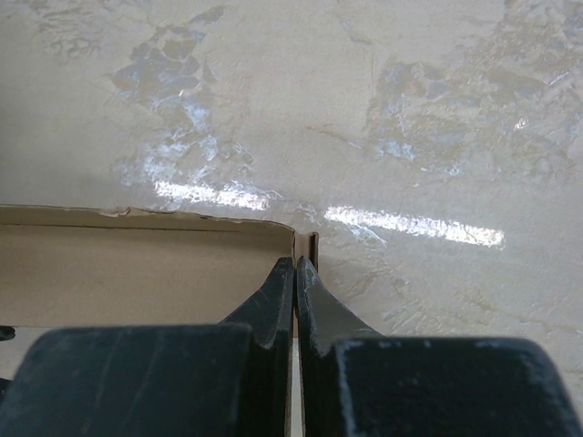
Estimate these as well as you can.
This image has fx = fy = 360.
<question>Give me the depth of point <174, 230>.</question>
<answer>17.8 cm.</answer>
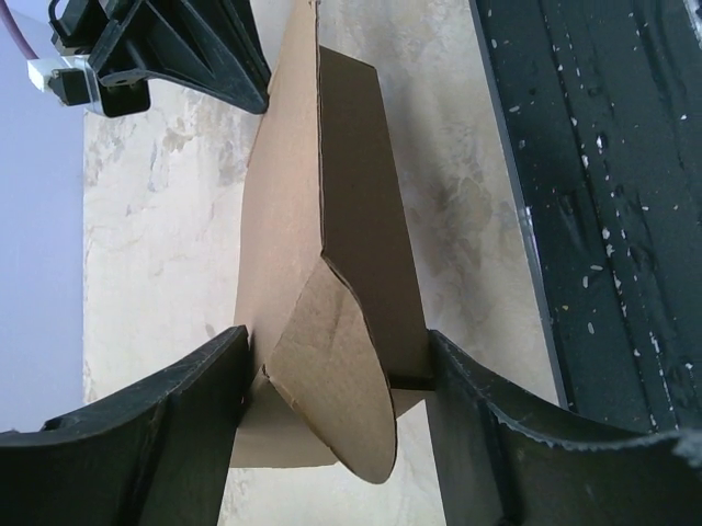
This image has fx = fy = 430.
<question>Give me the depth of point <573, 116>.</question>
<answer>23.4 cm.</answer>
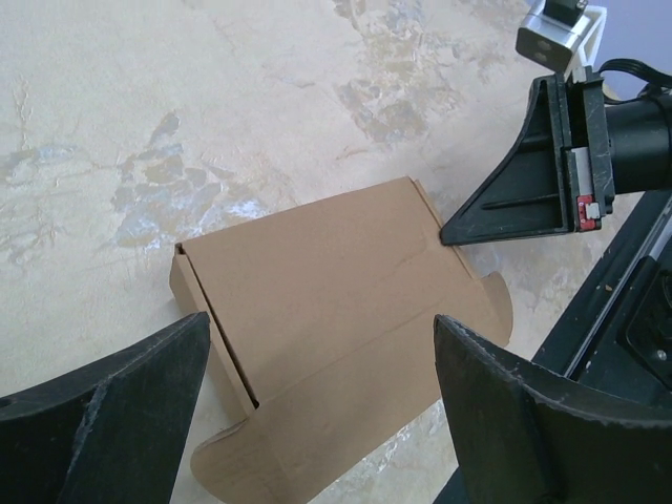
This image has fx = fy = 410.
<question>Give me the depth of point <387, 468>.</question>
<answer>26.8 cm.</answer>
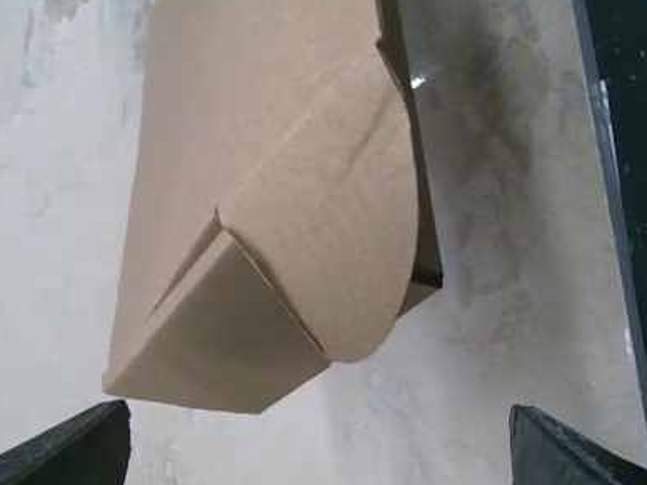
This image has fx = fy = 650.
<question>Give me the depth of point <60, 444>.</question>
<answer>11.1 cm.</answer>
